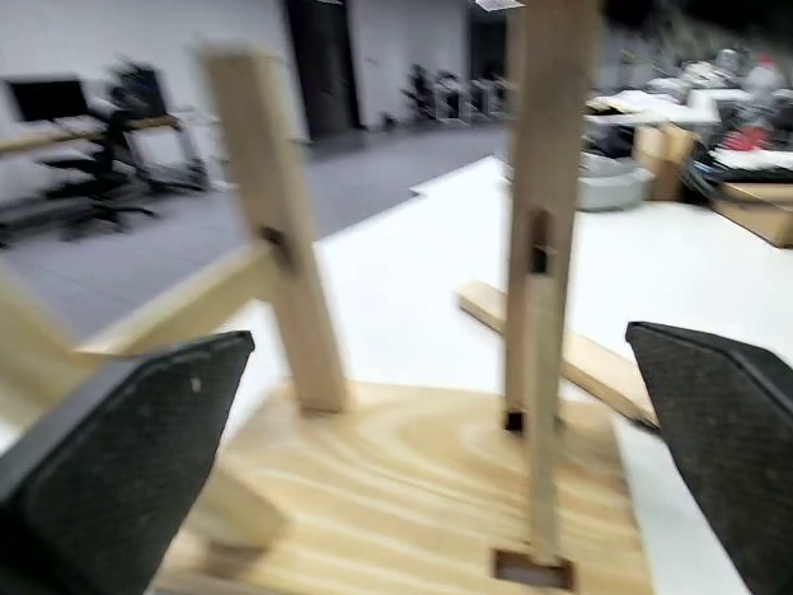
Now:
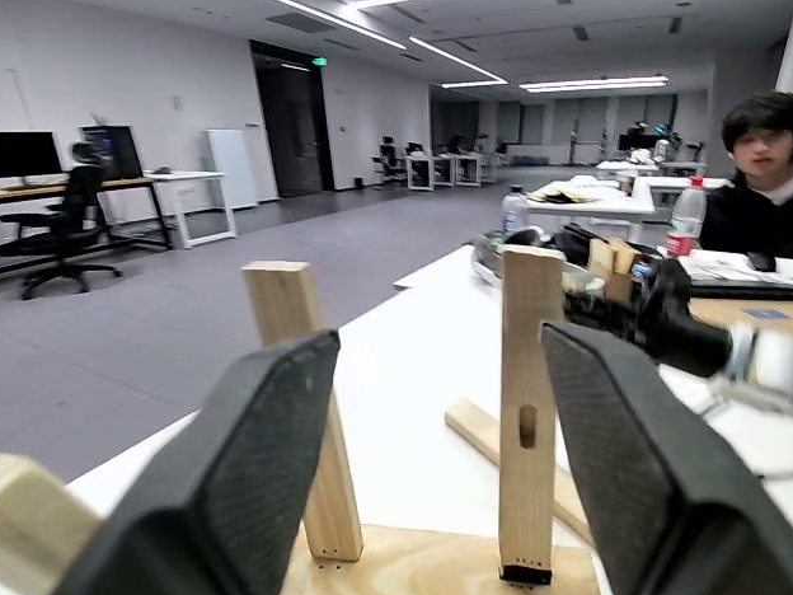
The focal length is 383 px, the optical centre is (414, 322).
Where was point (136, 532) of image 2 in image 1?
on the gripper
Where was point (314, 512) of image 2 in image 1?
[292, 356]
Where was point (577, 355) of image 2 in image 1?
on the gripper
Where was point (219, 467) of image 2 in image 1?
on the gripper
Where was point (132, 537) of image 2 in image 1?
on the gripper
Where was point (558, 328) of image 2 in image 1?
on the gripper
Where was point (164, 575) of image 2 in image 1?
on the gripper
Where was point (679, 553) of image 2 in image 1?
on the gripper
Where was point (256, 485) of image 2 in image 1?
on the gripper
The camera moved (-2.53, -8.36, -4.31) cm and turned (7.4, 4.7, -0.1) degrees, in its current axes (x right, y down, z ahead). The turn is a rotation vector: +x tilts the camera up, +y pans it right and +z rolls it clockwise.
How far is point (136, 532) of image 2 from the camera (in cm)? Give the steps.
In image 1: it moves with the camera, so can't triangulate
Depth ≈ 4.6 cm
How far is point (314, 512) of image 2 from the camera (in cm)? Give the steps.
In image 1: (292, 356)
Lens distortion: small
With the camera's turn undone = (292, 356) rotated by (-7.4, -4.7, 0.1) degrees = (253, 408)
Disparity in y = 408 − 512 = -104 px
Pixels from centre = 408 − 322 = 86 px
Depth = (focal length × move down − pixels from centre × move ahead) / disparity = (383 × (-8.36) − 86 × (-4.31)) / (-104) = (-3201.88 − (-370.66)) / (-104) = -2831.22 / (-104) = 27.2 cm
